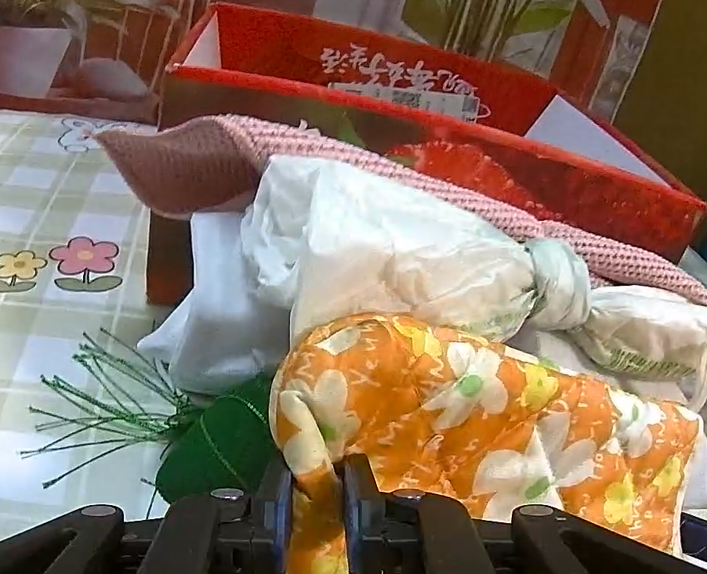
the spot at (85, 92) to the box @ (483, 146) straight line: 20.2 in
depth to the box @ (483, 146): 10.5 in
closest between the spot at (85, 92) and the spot at (453, 164): The spot at (453, 164)
lens-to-spot at (237, 329) distance: 7.2 in
more distant of the spot at (255, 289) / the spot at (234, 88): The spot at (234, 88)
greater camera distance (the spot at (268, 381), the spot at (611, 154)): The spot at (611, 154)
Euclidean the spot at (255, 289)–the spot at (234, 88): 4.1 in
